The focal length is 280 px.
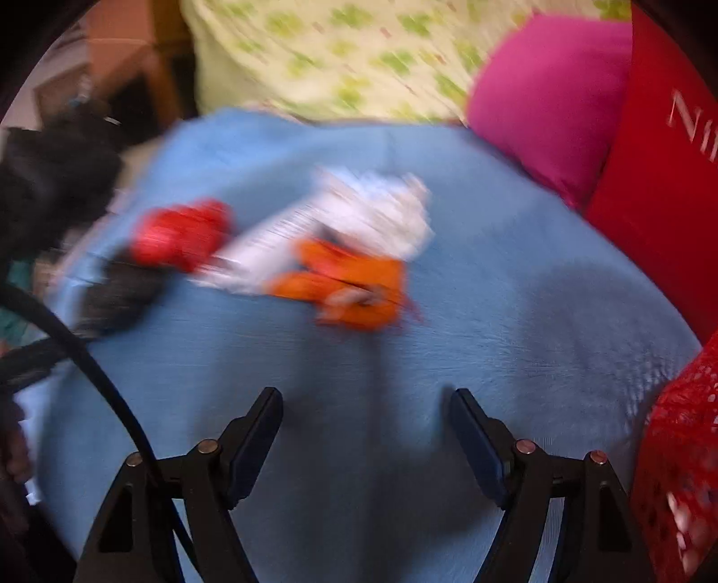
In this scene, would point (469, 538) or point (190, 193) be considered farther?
point (190, 193)

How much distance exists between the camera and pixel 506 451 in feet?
0.22

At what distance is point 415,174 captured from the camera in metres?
0.25

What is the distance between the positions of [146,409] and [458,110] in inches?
31.06

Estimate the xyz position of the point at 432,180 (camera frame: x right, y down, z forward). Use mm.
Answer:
(66, -131, 238)

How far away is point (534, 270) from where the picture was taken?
0.16 m

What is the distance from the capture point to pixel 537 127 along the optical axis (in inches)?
8.67

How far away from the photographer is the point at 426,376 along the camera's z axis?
0.396 feet

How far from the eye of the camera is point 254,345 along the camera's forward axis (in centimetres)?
13.8

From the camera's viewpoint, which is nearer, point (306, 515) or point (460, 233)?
point (306, 515)

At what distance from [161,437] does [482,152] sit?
0.45 m

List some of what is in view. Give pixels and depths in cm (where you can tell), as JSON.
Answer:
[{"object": "red mesh basket", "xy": [678, 453]}, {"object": "blanket", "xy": [494, 287], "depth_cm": 15.2}, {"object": "orange scrap", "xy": [355, 283], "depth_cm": 13.5}, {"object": "red paper bag", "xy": [660, 189]}, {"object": "black cable", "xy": [90, 359]}]

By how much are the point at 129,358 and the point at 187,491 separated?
0.497 ft

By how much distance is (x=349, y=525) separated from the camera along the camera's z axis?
83 mm

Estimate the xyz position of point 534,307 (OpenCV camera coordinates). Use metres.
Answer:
(0.101, -0.005, 0.142)

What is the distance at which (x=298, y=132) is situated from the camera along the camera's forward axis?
1.439 feet

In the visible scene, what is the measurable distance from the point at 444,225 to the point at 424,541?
0.19m

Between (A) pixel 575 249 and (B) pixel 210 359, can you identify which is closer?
(B) pixel 210 359
